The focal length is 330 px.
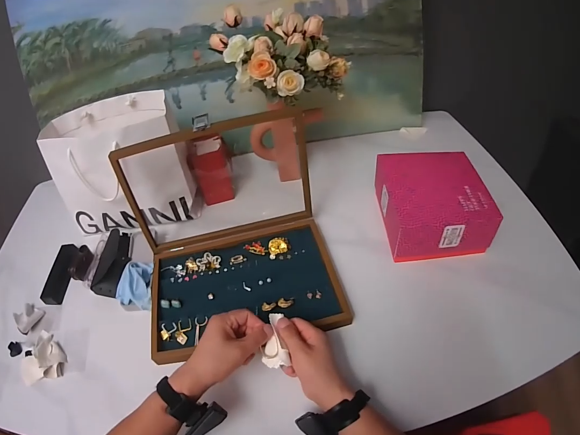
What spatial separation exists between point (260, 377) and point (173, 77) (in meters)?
0.768

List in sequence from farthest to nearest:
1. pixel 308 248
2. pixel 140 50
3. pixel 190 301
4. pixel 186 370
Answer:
pixel 140 50
pixel 308 248
pixel 190 301
pixel 186 370

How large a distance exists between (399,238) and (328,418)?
13.48 inches

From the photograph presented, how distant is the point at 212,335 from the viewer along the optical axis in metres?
0.420

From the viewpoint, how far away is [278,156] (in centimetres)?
82.6

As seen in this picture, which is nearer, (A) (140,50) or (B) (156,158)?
(B) (156,158)

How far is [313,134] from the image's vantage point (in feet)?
3.221

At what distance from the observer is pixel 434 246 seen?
0.599 metres

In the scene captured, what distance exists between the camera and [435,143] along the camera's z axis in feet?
2.918

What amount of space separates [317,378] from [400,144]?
2.383 ft

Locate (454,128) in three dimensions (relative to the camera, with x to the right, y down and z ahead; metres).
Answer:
(0.549, -0.294, 0.968)

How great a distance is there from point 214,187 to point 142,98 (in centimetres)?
28.7

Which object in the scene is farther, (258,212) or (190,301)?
(258,212)

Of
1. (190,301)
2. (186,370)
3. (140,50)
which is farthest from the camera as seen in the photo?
(140,50)

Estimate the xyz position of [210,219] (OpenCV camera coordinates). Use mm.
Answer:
(-190, 6, 775)

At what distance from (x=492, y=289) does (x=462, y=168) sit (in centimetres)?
27.2

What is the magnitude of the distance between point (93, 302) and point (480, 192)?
0.851 m

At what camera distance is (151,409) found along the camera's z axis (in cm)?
34.4

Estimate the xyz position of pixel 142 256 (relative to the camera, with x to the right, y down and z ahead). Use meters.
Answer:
(-0.328, 0.088, 0.679)

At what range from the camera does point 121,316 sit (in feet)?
1.887

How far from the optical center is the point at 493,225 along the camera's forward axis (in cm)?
55.2

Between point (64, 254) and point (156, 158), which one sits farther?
point (64, 254)

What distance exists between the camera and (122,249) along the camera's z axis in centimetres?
69.6
